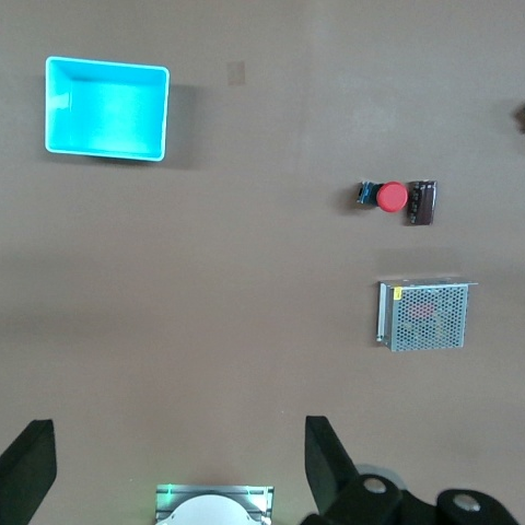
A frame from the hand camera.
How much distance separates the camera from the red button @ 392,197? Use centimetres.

57.0cm

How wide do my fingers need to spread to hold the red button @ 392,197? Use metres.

0.041m

